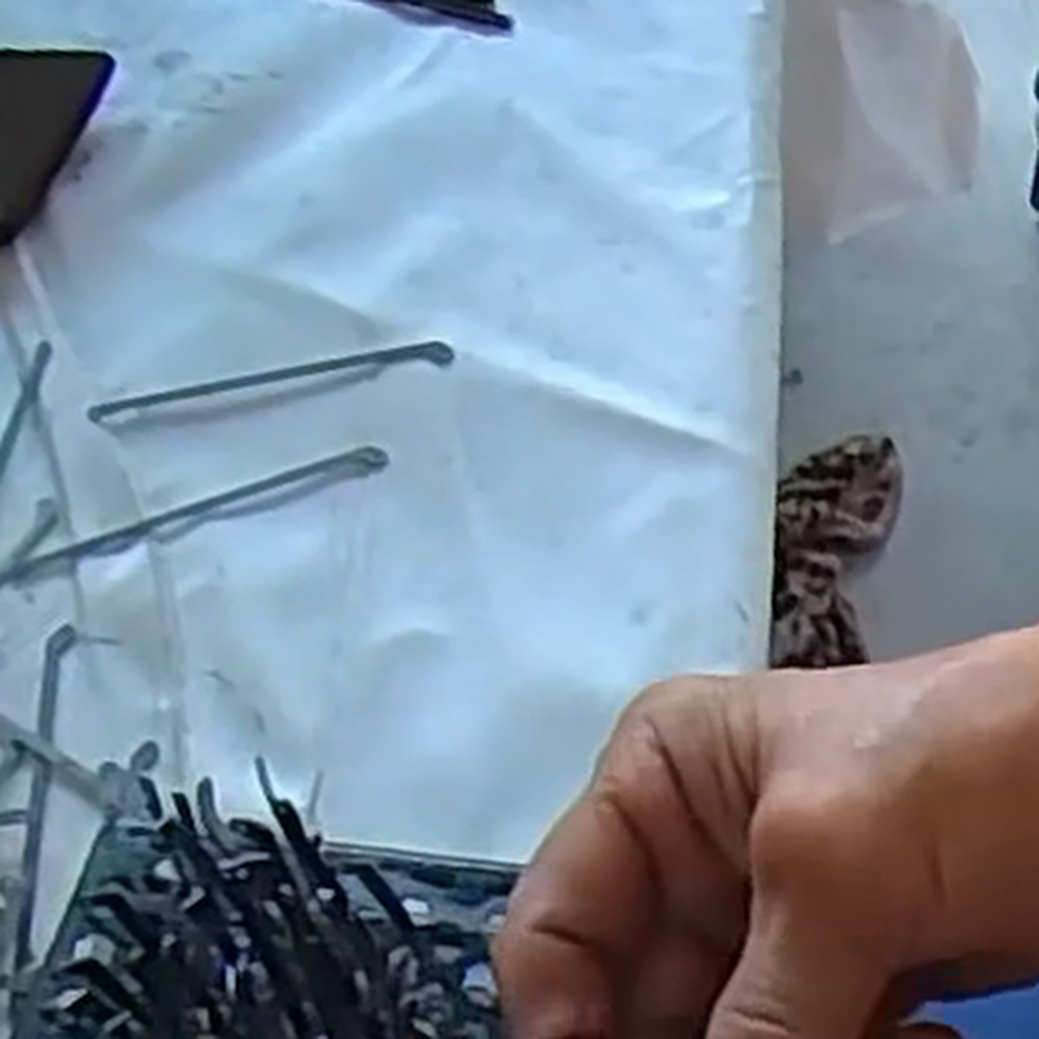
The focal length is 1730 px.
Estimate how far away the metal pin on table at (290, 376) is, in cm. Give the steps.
Endpoints: (88, 410), (454, 350)
Actual size ≈ 11.6 cm
Apparent size = √((454 − 88)² + (410 − 350)²) = 371 px
Distance from the camera = focal length × actual size ÷ apparent size = 1730 × 11.6 ÷ 371 = 54.1 cm
